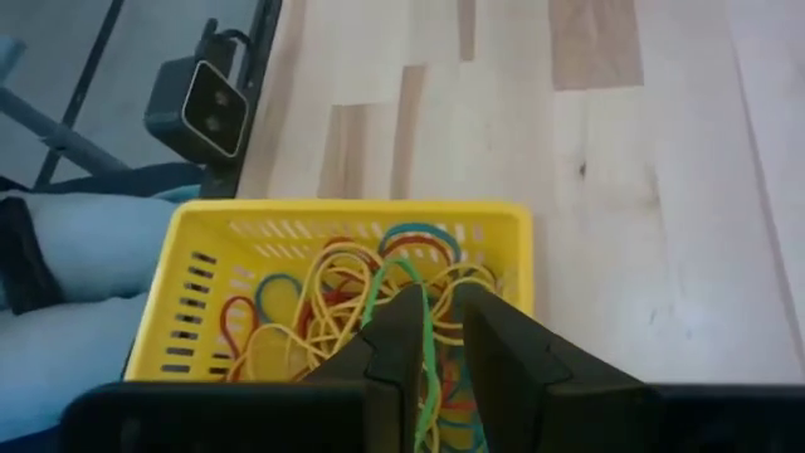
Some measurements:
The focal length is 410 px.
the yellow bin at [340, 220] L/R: Left.
